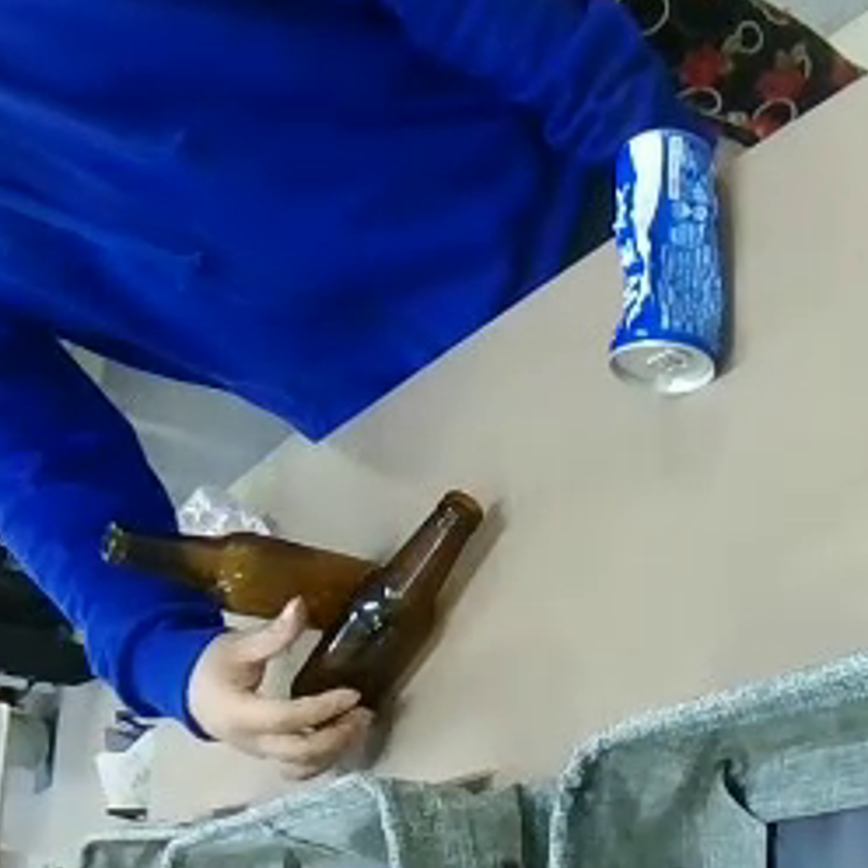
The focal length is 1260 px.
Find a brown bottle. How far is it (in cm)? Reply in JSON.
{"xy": [372, 645], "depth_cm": 77.2}
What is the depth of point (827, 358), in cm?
54.5
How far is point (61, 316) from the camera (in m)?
0.83
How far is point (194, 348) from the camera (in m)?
0.88
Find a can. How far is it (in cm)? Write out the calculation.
Location: (666, 348)
Endpoints: (666, 393), (676, 131)
Span in pixels = √((676 - 666)² + (393 - 131)²) = 262 px
True span ≈ 13.3 cm
Depth = focal length × true span / span in pixels = 1260 × 13.3 / 262 = 64.0 cm
